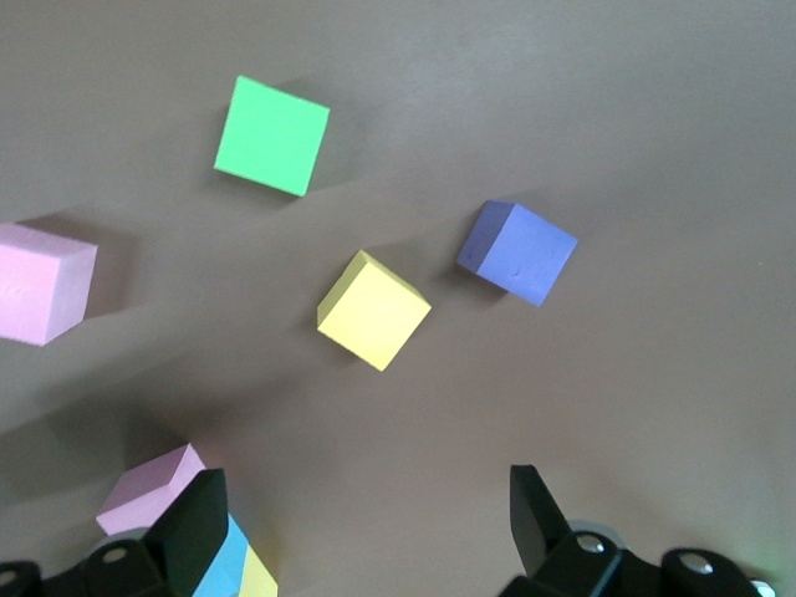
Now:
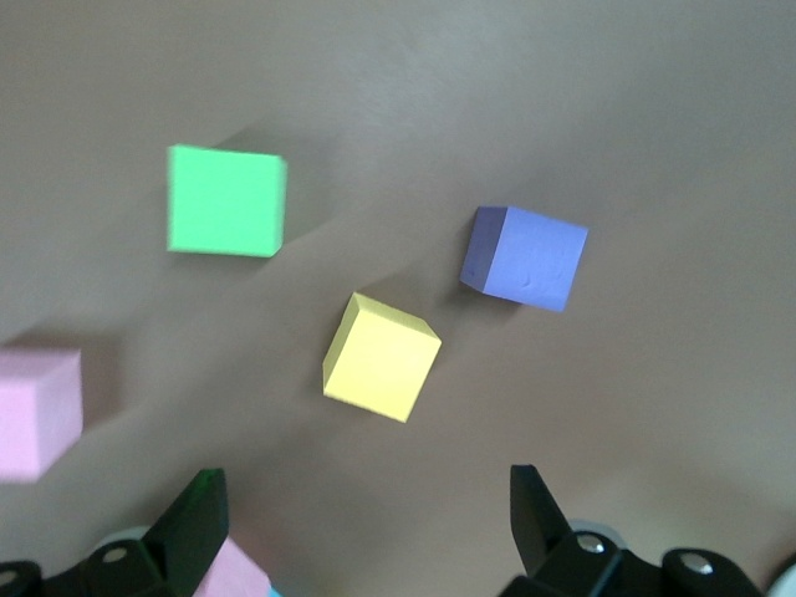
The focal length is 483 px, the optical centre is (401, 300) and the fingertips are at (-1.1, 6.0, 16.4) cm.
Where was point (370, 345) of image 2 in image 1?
[367, 297]
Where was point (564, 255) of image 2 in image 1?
[552, 257]
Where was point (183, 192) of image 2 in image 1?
[237, 119]
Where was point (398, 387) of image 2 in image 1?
[383, 339]
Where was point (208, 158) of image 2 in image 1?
[267, 95]
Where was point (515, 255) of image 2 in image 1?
[511, 247]
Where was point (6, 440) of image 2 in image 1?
[23, 304]
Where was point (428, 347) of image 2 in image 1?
[418, 310]
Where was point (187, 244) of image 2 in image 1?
[228, 167]
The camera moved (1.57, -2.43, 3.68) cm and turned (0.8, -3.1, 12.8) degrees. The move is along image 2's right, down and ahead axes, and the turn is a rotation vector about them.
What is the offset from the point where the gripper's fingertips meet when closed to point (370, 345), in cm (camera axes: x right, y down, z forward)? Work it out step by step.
In image 1: (367, 297)
Lens distortion: small
Without the rotation = (367, 297) rotated by (-0.8, 3.1, -12.8) degrees = (394, 308)
Shift in y = 308 − 345 = -37 px
Pixels from centre = 308 − 300 = 8 px
Depth = (focal length × move down − pixels from centre × move ahead) / shift = (483 × (-2.43) − 8 × 3.68) / (-37) = (-1173.69 − 29.44) / (-37) = -1203.13 / (-37) = 32.5 cm
Right of the camera = (x − centre x) × depth / focal length = (370 − 401) × 32.5 / 483 = -2.1 cm
Down from the camera = (y − centre y) × depth / focal length = (345 − 300) × 32.5 / 483 = 3.0 cm
From the fingertips = (right, down, depth) − fingertips = (-2.1, 3.0, 32.5) − (-1.1, 6.0, 16.4) = (-1.0, -3.0, 16.1) cm
Between the fingers? no
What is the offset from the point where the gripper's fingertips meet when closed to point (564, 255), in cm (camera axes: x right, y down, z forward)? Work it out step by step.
In image 1: (552, 257)
Lens distortion: small
Without the rotation = (552, 257) rotated by (-0.8, 3.1, -12.8) degrees = (568, 227)
Shift in y = 227 − 255 = -28 px
Pixels from centre = 227 − 300 = -73 px
Depth = (focal length × move down − pixels from centre × move ahead) / shift = (483 × (-2.43) − (-73) × 3.68) / (-28) = (-1173.69 − (-268.64)) / (-28) = -905.05 / (-28) = 32.3 cm
Right of the camera = (x − centre x) × depth / focal length = (564 − 401) × 32.3 / 483 = 10.9 cm
Down from the camera = (y − centre y) × depth / focal length = (255 − 300) × 32.3 / 483 = -3.0 cm
From the fingertips = (right, down, depth) − fingertips = (10.9, -3.0, 32.3) − (-1.1, 6.0, 16.4) = (12.0, -9.0, 15.9) cm
Between the fingers? no
